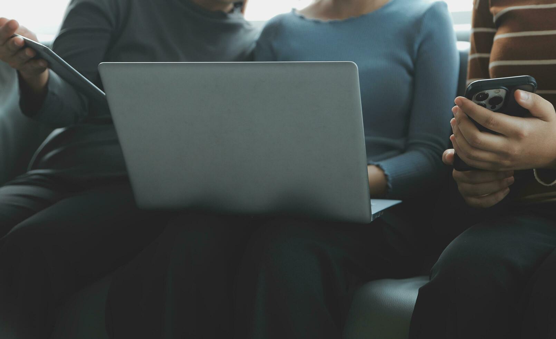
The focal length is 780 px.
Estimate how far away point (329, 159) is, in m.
1.024
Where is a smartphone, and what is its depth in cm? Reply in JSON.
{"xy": [497, 102], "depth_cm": 101.2}
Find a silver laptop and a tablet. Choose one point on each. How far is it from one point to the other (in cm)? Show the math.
Silver laptop: at (243, 137), depth ≈ 104.3 cm
Tablet: at (66, 71), depth ≈ 121.3 cm
Difference across the image ≈ 30.5 cm
Depth difference = 121.3 − 104.3 = 17.0 cm
Straight-line distance = √(difference across the image² + depth difference²) = √(30.5² + 17.0²) = 34.9 cm
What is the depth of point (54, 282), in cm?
116.9
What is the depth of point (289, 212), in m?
1.106
